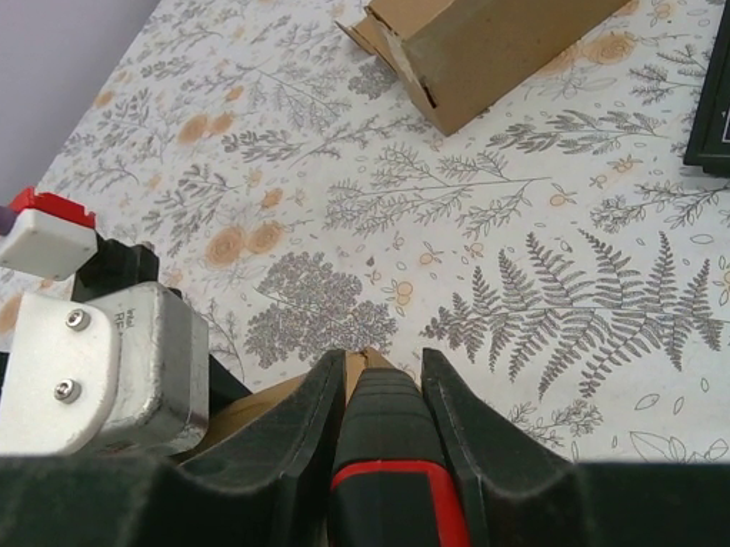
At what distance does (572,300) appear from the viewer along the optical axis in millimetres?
299

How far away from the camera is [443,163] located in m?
0.394

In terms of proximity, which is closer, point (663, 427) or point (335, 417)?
point (335, 417)

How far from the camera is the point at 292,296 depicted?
40.2 cm

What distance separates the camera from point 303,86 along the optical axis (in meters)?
0.524

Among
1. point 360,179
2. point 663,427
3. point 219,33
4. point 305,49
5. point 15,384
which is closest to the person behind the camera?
point 15,384

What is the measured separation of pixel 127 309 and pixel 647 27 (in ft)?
1.224

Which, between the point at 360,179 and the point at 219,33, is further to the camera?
the point at 219,33

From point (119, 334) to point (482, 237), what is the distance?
0.812ft

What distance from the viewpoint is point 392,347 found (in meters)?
0.341

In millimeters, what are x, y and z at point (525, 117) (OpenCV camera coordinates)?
(109, -105, 379)

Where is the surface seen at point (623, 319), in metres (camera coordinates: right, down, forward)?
(0.133, 0.023, 0.281)

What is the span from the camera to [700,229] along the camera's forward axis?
11.19 inches

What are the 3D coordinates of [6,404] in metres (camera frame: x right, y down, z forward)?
(-0.089, 0.033, 0.141)

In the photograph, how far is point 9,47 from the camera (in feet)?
2.285

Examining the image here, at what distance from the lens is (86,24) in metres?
0.764

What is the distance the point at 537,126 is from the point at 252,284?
0.233 meters

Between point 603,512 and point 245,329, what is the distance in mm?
390

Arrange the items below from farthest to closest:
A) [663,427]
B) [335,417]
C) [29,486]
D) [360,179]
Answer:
1. [360,179]
2. [663,427]
3. [335,417]
4. [29,486]

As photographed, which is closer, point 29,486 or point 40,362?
point 29,486

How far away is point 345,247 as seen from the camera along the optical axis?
1.312ft

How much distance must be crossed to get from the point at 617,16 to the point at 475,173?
0.150 meters

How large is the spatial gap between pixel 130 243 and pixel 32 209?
41.9 centimetres
